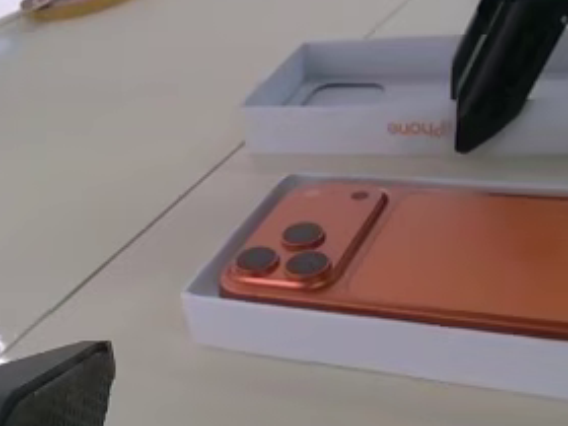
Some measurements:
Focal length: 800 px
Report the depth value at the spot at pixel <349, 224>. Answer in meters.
0.293 meters.
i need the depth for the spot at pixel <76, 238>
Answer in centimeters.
36.9 centimeters.
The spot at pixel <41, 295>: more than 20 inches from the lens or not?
No.
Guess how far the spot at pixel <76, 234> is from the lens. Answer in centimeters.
37.1 centimeters.
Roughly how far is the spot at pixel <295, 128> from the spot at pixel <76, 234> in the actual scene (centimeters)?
11.6 centimeters.
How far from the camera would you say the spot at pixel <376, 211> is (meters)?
0.300 meters.
